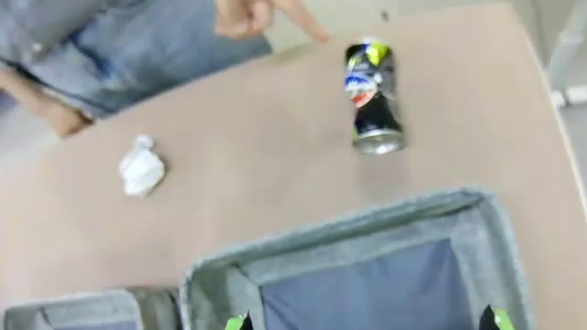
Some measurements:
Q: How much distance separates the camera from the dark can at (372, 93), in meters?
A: 0.384 meters or so.
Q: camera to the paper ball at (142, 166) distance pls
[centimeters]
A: It's 44.7 centimeters away.
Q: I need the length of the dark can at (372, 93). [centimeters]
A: It's 11.8 centimeters long.
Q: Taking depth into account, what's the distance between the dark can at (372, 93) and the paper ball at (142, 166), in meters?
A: 0.275 meters
